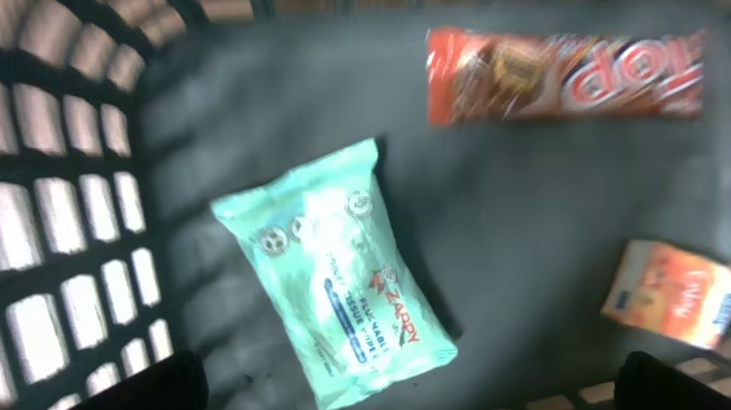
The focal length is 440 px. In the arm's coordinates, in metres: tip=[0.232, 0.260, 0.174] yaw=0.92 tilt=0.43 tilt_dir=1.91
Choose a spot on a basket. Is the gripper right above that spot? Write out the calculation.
Basket: at (82, 293)
Where the gripper would land: (344, 264)
Gap right in the picture ≈ -0.100 m
Gap up in the picture ≈ -0.001 m
Picture right, in the arm's axes = (cos(yaw), sin(yaw)) = (cos(0.92), sin(0.92)) = (0.606, 0.796)
Picture up, in the arm's axes = (-sin(yaw), cos(yaw)) = (-0.796, 0.606)
Move = gap right · picture right + gap up · picture up = -0.100 · (0.606, 0.796) + (-0.001) · (-0.796, 0.606) = (-0.060, -0.080) m
Goal = tip + move = (0.232, 0.260) + (-0.060, -0.080) = (0.172, 0.180) m
Distance to move = √((-0.060)² + (-0.080)²) = 0.100 m
Lined up (within 0.02 m)? 0.100 ≥ 0.02, so no
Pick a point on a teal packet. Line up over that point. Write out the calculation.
Teal packet: at (308, 223)
Where the gripper would land: (344, 264)
Gap right in the picture ≈ -0.017 m
Gap up in the picture ≈ 0.020 m
Picture right, in the arm's axes = (cos(yaw), sin(yaw)) = (cos(0.92), sin(0.92)) = (0.606, 0.796)
Picture up, in the arm's axes = (-sin(yaw), cos(yaw)) = (-0.796, 0.606)
Move = gap right · picture right + gap up · picture up = -0.017 · (0.606, 0.796) + 0.020 · (-0.796, 0.606) = (-0.026, -0.001) m
Goal = tip + move = (0.232, 0.260) + (-0.026, -0.001) = (0.206, 0.259) m
Distance to move = √((-0.026)² + (-0.001)²) = 0.026 m
Lined up already (within 0.02 m)? 0.026 ≥ 0.02, so no
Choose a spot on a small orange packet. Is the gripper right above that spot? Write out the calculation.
Small orange packet: at (674, 297)
Where the gripper would land: (344, 264)
Gap right in the picture ≈ 0.195 m
Gap up in the picture ≈ -0.025 m
Picture right, in the arm's axes = (cos(yaw), sin(yaw)) = (cos(0.92), sin(0.92)) = (0.606, 0.796)
Picture up, in the arm's axes = (-sin(yaw), cos(yaw)) = (-0.796, 0.606)
Move = gap right · picture right + gap up · picture up = 0.195 · (0.606, 0.796) + (-0.025) · (-0.796, 0.606) = (0.138, 0.140) m
Goal = tip + move = (0.232, 0.260) + (0.138, 0.140) = (0.370, 0.400) m
Distance to move = √(0.138² + 0.140²) = 0.197 m
Lined up (within 0.02 m)? 0.197 ≥ 0.02, so no
